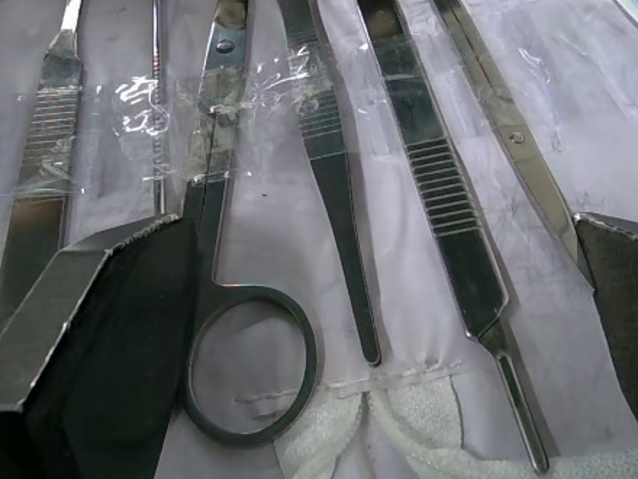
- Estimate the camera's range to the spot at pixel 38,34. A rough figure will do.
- 13 centimetres
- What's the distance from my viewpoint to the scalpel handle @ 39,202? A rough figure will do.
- 11 centimetres
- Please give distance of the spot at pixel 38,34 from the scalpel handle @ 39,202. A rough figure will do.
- 5 centimetres
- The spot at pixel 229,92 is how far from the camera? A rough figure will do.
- 12 centimetres
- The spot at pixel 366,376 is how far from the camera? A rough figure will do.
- 9 centimetres
